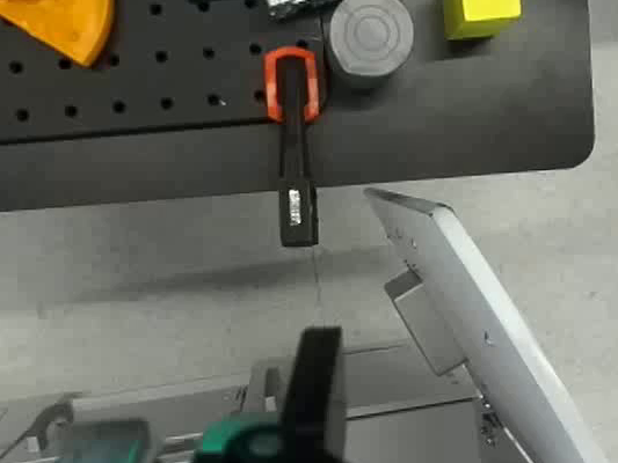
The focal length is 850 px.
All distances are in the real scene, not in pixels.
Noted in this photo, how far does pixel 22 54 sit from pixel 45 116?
34 millimetres

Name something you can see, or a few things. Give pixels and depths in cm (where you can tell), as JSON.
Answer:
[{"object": "door panel", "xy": [511, 369]}, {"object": "grey cylinder", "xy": [370, 37], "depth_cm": 43.7}]

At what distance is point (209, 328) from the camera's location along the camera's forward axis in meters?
1.28

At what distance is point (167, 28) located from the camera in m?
0.49

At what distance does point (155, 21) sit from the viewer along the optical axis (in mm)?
487

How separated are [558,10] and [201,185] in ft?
0.77

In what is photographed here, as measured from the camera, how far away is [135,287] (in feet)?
4.17

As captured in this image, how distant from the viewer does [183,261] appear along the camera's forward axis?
4.168 ft

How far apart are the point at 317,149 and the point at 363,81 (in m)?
0.06

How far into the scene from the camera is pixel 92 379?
1.28 metres

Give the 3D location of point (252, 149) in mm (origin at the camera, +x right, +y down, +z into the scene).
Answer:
(-31, -47, 502)

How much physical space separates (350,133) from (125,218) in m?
0.81

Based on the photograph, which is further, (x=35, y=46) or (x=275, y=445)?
(x=35, y=46)

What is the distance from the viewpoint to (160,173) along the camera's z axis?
0.50m

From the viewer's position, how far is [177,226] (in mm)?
1268

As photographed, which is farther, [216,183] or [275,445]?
[216,183]

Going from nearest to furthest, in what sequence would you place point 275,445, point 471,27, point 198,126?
point 275,445, point 471,27, point 198,126

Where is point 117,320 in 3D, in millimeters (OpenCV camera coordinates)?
(-271, 129, 1272)
